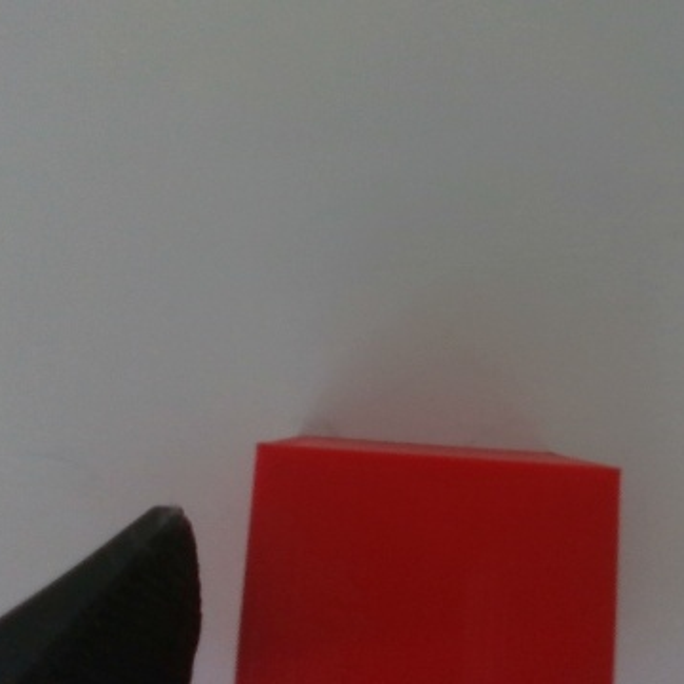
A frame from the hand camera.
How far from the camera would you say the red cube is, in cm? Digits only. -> 11.5
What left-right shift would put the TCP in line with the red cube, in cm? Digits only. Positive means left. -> +0.4
